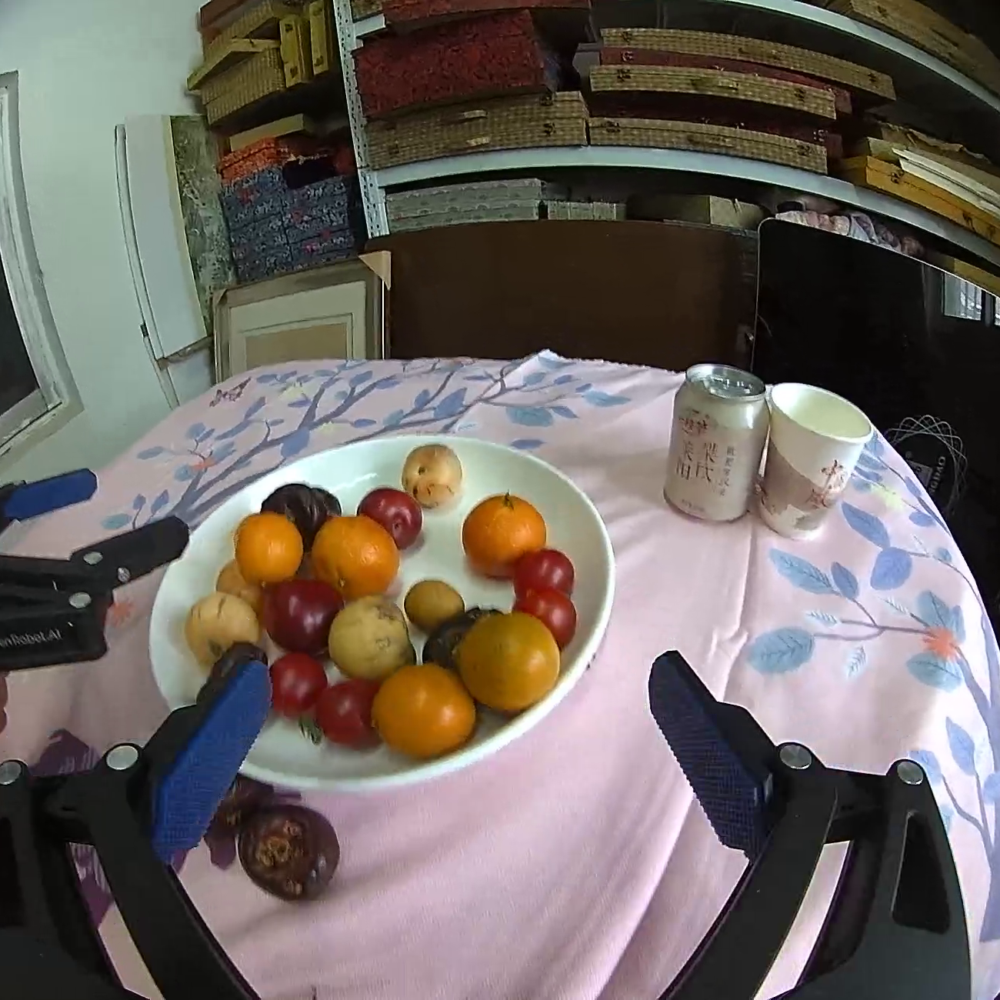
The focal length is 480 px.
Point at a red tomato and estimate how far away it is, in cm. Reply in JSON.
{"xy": [550, 605], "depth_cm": 20.1}
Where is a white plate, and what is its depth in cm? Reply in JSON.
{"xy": [285, 758], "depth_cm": 17.6}
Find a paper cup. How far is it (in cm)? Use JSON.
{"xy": [819, 435], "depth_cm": 20.2}
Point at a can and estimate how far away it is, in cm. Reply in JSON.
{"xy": [721, 418], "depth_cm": 24.0}
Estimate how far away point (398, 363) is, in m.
0.562
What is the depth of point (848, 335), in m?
0.642
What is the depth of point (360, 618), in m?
0.197
